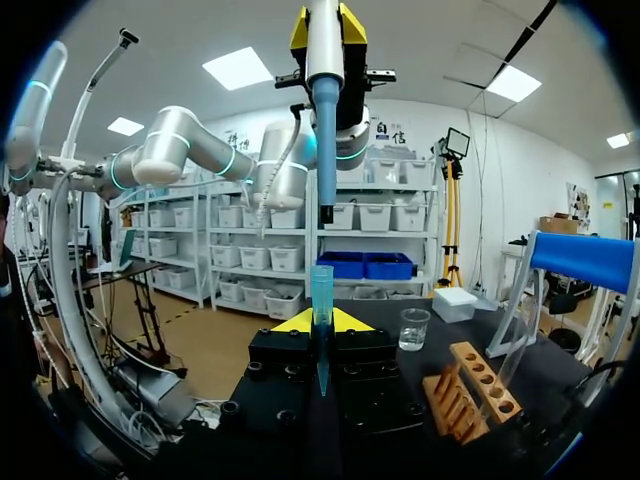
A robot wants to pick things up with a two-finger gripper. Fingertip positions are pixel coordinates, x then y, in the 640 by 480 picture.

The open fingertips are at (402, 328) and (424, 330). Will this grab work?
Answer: No

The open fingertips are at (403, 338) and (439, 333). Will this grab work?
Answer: No

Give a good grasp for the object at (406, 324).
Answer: [[394, 324], [432, 327]]

